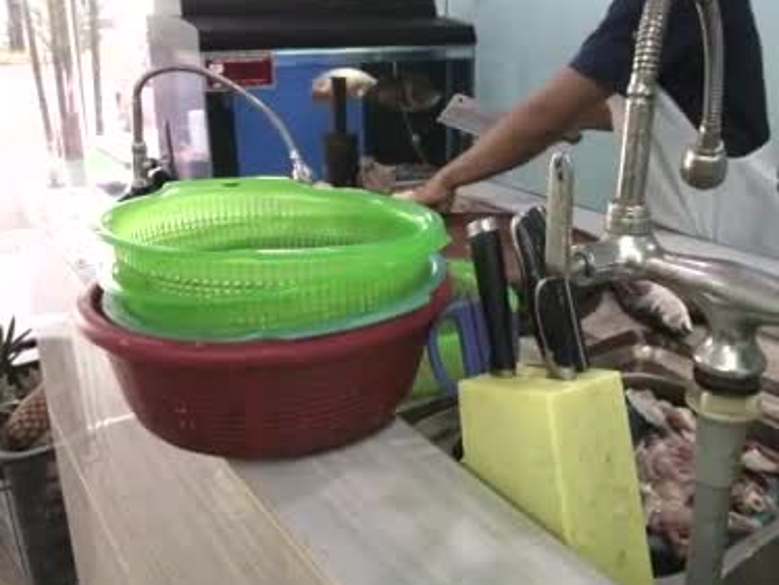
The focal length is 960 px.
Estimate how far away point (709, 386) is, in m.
0.693
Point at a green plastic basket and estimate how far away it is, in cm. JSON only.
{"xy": [267, 255], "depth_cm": 75.5}
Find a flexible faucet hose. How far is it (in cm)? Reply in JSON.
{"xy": [652, 69], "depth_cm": 75.4}
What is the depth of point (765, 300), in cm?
68.4
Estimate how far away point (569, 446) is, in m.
0.708
